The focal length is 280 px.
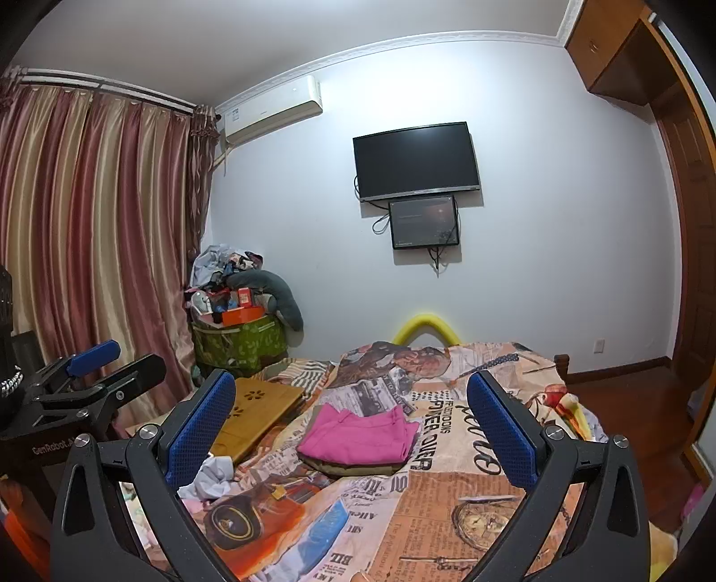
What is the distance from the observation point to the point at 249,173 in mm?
1957

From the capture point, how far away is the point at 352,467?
510mm

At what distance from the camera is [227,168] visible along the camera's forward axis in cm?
202.5

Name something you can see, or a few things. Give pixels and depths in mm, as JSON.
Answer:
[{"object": "bamboo lap desk", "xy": [260, 410], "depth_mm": 855}]

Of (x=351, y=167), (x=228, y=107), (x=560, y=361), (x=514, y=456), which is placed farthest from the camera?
(x=228, y=107)

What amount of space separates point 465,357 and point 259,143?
81.75 inches

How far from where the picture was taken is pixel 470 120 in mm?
1358

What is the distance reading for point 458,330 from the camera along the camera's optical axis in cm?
163.0

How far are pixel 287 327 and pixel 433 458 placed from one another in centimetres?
169.3

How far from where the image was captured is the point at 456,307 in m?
1.61

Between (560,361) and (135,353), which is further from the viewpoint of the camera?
(135,353)

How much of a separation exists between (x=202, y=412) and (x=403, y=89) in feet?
6.62

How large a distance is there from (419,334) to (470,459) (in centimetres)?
127.9

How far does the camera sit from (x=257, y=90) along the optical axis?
5.744ft

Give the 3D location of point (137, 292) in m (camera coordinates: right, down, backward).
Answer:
(-1.362, -0.031, -1.394)

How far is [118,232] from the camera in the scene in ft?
4.22

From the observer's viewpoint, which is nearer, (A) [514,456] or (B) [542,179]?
(A) [514,456]

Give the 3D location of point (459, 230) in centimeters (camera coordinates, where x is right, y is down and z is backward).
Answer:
(65.1, -39.6, -152.4)
